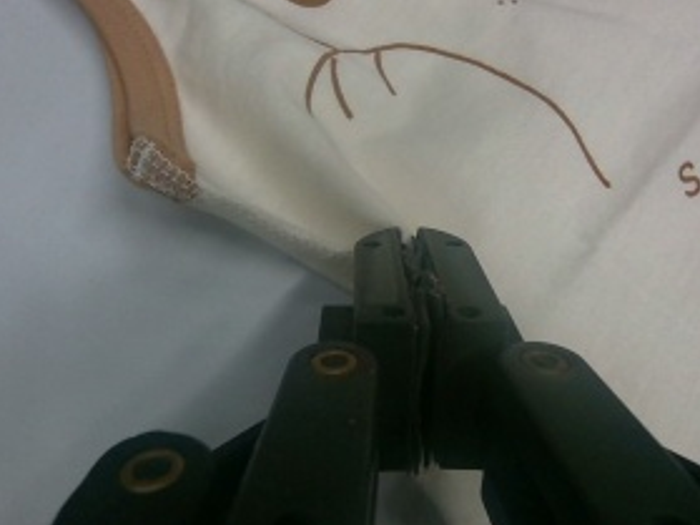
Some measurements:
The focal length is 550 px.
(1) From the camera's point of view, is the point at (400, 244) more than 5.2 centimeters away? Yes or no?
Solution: yes
